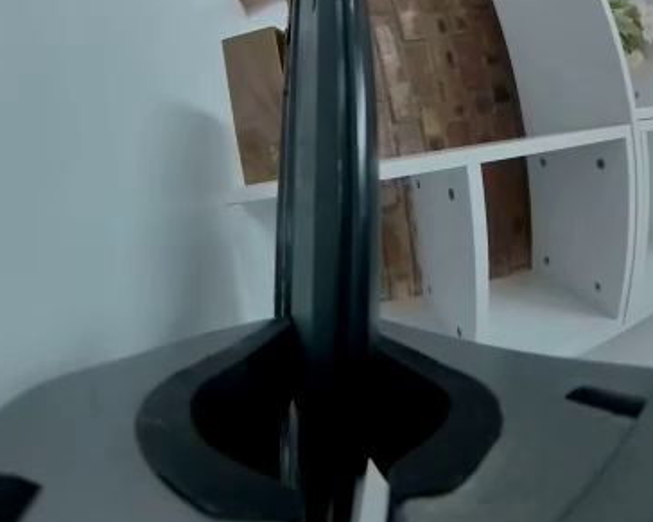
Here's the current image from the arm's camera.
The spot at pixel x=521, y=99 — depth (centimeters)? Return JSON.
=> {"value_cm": 40}
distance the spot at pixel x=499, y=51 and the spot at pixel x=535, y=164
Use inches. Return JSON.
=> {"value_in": 11}
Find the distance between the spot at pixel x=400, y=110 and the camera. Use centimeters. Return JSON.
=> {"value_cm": 48}
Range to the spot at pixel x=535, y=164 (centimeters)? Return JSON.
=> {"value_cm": 41}
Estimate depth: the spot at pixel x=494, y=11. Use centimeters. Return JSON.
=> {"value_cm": 39}
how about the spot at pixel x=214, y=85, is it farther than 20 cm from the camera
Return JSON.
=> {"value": true}
